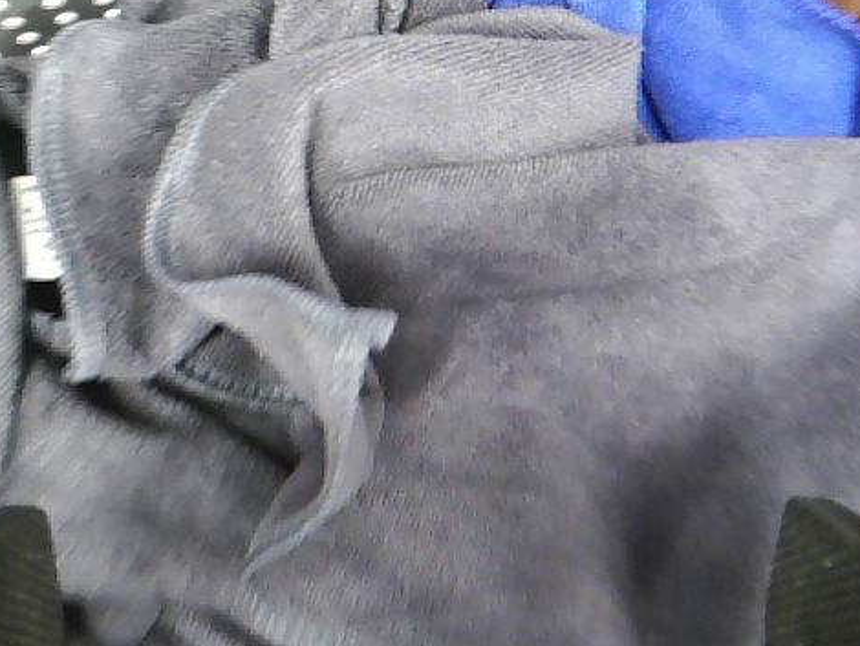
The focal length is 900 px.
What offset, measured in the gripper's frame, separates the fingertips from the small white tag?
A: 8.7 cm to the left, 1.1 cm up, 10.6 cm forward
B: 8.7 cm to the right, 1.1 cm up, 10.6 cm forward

A

